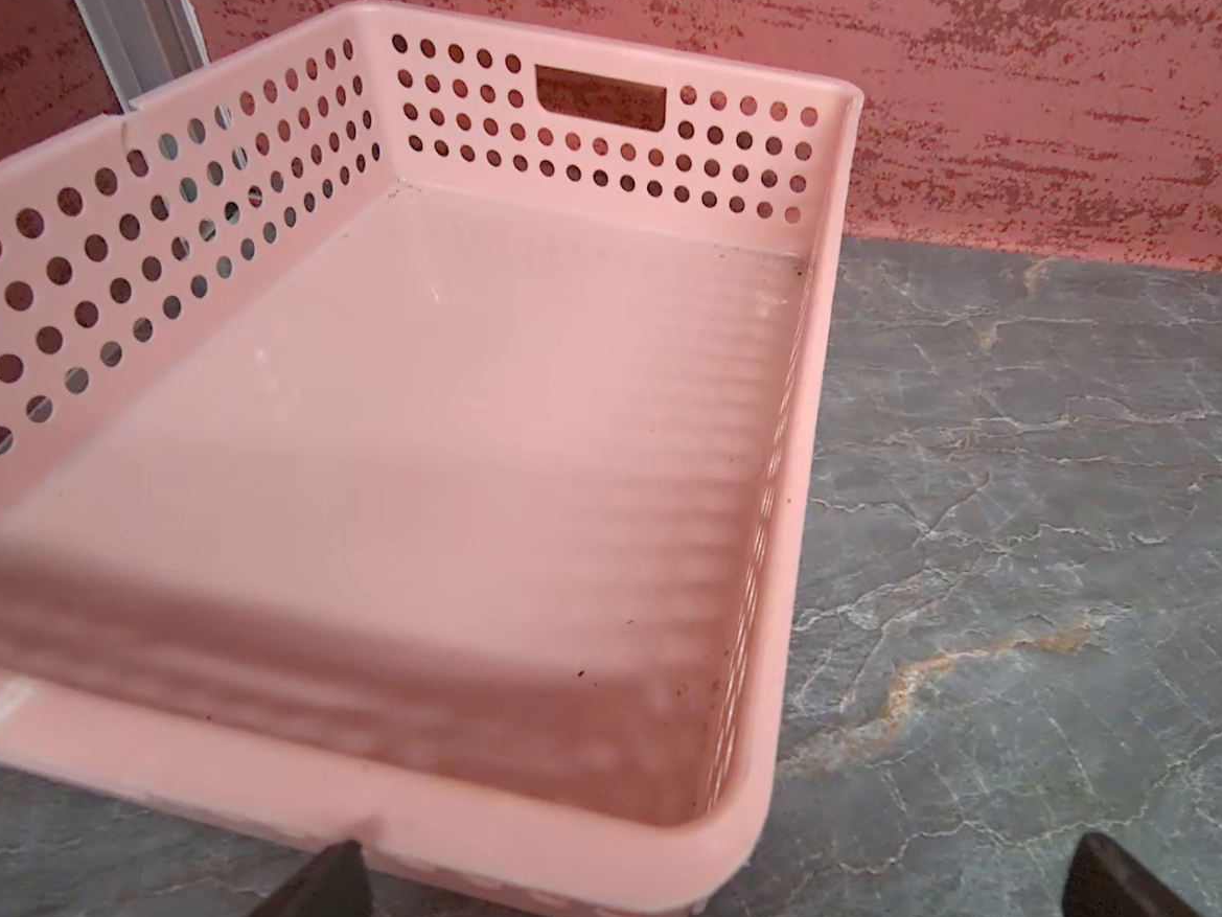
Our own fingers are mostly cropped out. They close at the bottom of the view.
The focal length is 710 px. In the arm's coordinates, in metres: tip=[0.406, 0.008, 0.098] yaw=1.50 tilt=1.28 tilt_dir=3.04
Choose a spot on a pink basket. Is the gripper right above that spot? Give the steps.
Pink basket: at (266, 460)
Going straight down, the gripper lands at: (704, 901)
Gap right in the picture ≈ -0.148 m
Gap up in the picture ≈ 0.153 m
Picture right, in the arm's axes = (cos(yaw), sin(yaw)) = (cos(1.50), sin(1.50)) = (0.071, 0.997)
Picture up, in the arm's axes = (-sin(yaw), cos(yaw)) = (-0.997, 0.071)
Move = gap right * picture right + gap up * picture up = -0.148 * (0.071, 0.997) + 0.153 * (-0.997, 0.071) = (-0.163, -0.137) m
Target = tip + move = (0.406, 0.008) + (-0.163, -0.137) = (0.243, -0.129) m
Length of the move = sqrt((-0.163)^2 + (-0.137)^2) = 0.213 m
Lined up (within 0.02 m)? 0.213 >= 0.02, so no
